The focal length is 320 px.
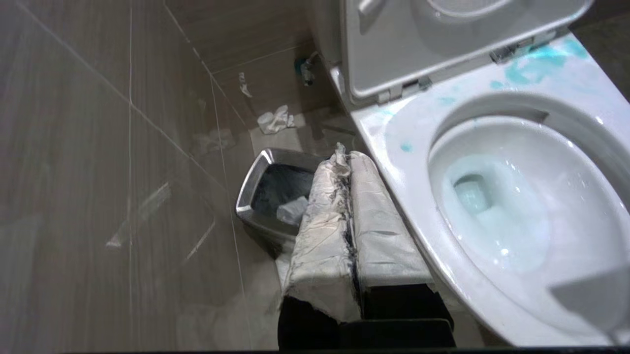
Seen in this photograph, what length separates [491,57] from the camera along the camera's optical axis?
0.494 meters

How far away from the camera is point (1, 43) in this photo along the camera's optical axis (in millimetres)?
244

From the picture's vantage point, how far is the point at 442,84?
1.654 ft

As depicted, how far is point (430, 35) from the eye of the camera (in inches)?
16.80

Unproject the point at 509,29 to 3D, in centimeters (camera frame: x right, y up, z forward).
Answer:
(27.8, 21.9, 45.6)

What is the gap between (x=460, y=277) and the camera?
0.386 metres

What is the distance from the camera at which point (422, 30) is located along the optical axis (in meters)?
0.417

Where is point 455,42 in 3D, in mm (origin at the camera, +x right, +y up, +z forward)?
(196, 197, 449)

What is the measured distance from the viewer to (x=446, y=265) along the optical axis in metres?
0.391

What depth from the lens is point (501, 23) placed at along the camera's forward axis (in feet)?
1.456

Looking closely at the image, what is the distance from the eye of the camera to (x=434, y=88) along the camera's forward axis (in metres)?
0.504

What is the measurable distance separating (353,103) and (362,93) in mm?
27

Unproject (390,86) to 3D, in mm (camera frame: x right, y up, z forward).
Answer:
(111, 142, 479)
